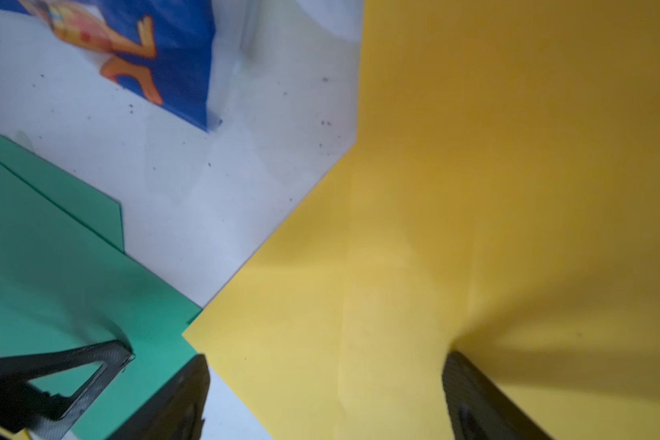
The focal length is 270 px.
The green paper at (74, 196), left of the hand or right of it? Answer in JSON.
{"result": "left"}

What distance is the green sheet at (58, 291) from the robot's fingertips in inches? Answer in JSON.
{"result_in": 9.4}

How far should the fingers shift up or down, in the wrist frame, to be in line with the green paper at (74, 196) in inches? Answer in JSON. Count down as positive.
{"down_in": -0.9}

